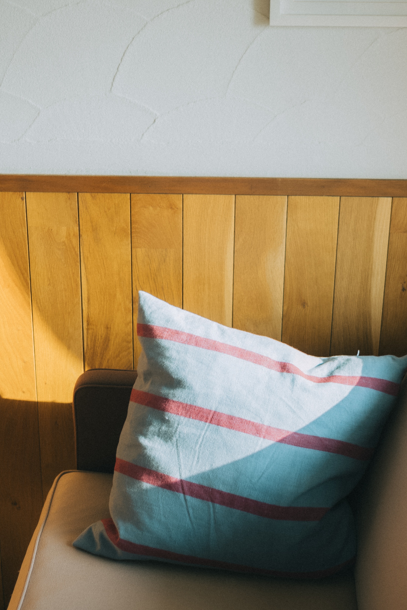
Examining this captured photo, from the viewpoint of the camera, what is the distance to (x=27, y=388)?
165 cm

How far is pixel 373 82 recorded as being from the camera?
1.43 meters

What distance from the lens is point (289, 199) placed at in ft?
4.88

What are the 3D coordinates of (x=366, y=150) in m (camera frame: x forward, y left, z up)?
(1.47, -0.35, 0.33)

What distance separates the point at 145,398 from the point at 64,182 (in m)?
0.54

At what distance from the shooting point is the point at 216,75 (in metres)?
1.44

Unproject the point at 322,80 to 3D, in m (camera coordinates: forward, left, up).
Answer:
(1.43, -0.25, 0.47)

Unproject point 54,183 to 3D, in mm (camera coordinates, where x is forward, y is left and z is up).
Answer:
(1504, 321, 264)

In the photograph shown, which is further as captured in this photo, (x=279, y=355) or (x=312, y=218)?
(x=312, y=218)

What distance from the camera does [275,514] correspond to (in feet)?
3.76

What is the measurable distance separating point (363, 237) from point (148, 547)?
2.61ft

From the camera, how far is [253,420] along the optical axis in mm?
1163

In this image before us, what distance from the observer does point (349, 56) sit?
1413mm

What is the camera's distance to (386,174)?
1481mm

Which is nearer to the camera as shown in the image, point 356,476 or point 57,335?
point 356,476

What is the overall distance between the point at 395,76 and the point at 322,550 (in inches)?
37.8

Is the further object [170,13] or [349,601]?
[170,13]

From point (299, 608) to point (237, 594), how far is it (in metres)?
0.11

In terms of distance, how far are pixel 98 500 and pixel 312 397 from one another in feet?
1.70

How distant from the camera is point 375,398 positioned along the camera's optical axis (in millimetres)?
1191

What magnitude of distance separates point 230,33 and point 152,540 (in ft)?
3.30
